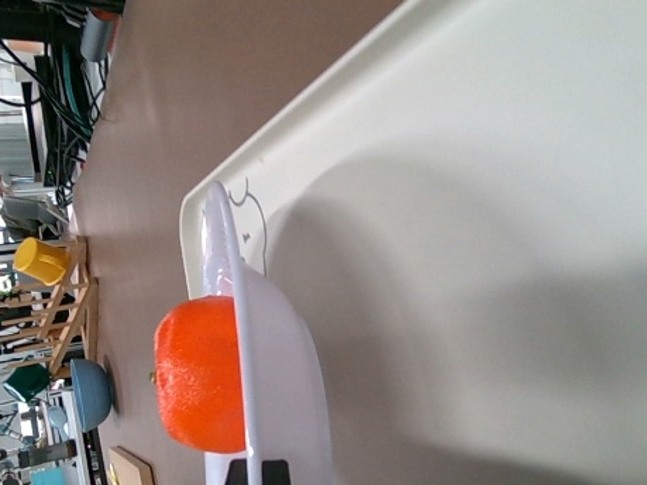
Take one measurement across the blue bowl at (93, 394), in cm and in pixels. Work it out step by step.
True span ≈ 11.5 cm
Opposite edges: (87, 361), (98, 424)
Apparent span = √((98 - 87)² + (424 - 361)²) = 64 px
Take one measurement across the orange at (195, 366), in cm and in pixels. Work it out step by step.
True span ≈ 6.2 cm
Opposite edges: (190, 300), (203, 451)
Apparent span = √((203 - 190)² + (451 - 300)²) = 152 px
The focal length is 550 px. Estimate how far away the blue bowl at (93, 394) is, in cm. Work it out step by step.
Distance from the camera = focal length · true span / apparent span = 550 · 11.5 / 64 = 98.8 cm
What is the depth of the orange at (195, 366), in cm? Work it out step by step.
Distance from the camera = focal length · true span / apparent span = 550 · 6.2 / 152 = 22.4 cm
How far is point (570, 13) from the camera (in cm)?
13.6
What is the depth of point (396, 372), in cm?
22.0
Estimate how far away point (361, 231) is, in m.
0.229
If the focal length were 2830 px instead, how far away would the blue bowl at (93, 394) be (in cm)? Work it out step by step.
Distance from the camera = focal length · true span / apparent span = 2830 · 11.5 / 64 = 508.5 cm
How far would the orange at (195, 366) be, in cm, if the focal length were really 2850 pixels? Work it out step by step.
Distance from the camera = focal length · true span / apparent span = 2850 · 6.2 / 152 = 116.2 cm
